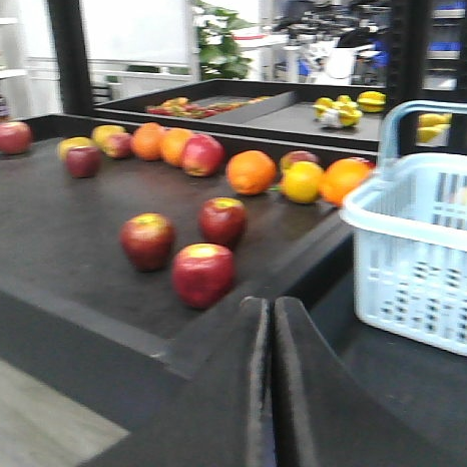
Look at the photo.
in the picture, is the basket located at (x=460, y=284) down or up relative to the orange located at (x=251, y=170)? Down.
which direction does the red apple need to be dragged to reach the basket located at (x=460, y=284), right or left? Right.
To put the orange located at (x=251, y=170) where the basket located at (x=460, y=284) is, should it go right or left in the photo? Right.
